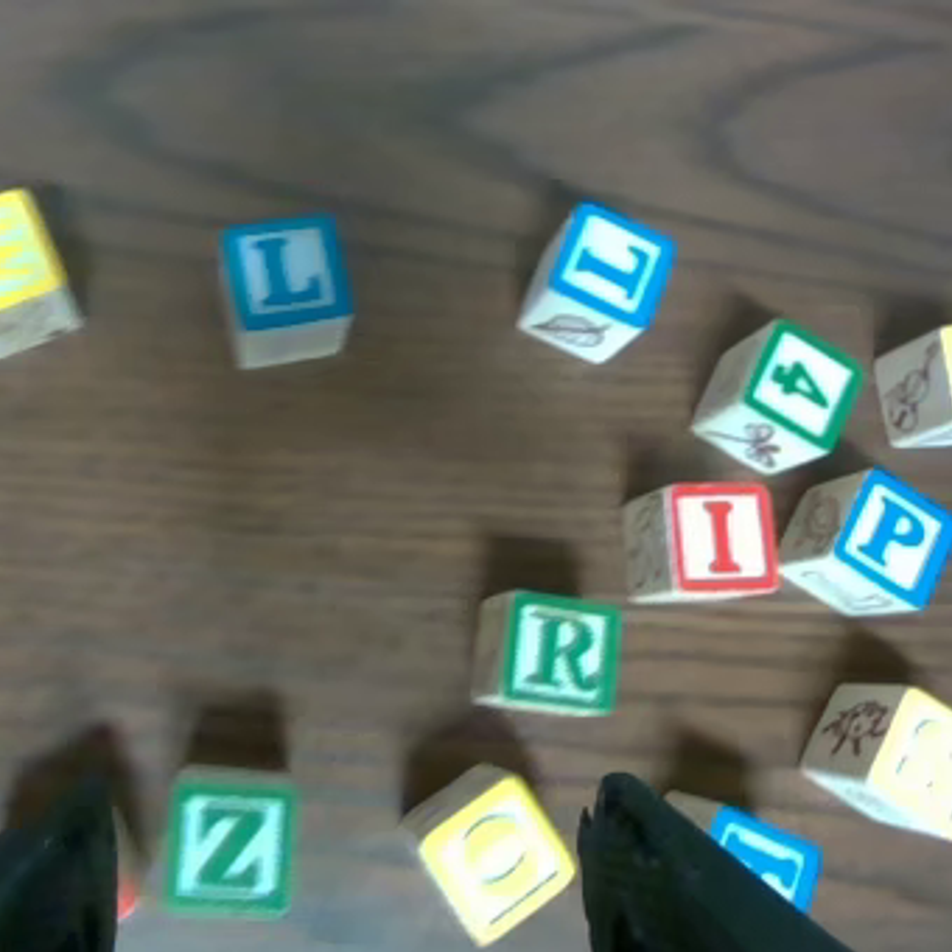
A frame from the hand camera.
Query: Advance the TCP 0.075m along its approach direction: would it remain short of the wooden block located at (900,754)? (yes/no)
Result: yes
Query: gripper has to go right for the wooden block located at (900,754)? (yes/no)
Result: yes
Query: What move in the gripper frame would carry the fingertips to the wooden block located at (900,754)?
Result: right 0.148m, down 0.092m, forward 0.115m
